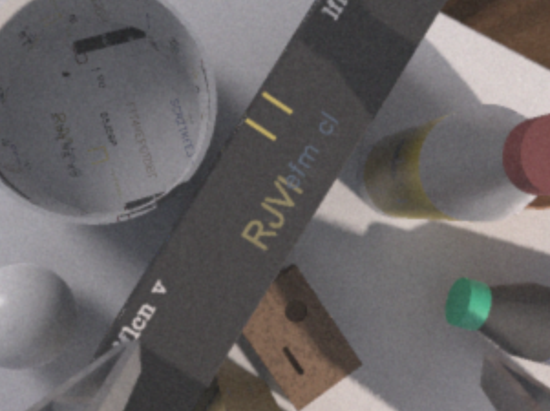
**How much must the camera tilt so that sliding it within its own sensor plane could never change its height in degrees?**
Approx. 9°

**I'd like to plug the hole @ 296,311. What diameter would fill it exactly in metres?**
Approx. 0.014m

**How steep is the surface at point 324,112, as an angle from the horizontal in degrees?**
Approx. 0°

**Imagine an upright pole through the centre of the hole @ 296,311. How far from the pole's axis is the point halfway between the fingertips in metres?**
Approx. 0.051m

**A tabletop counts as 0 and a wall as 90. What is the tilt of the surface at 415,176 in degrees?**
Approx. 90°

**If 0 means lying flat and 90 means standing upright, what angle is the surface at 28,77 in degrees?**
Approx. 0°

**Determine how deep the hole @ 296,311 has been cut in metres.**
Approx. 0.006m

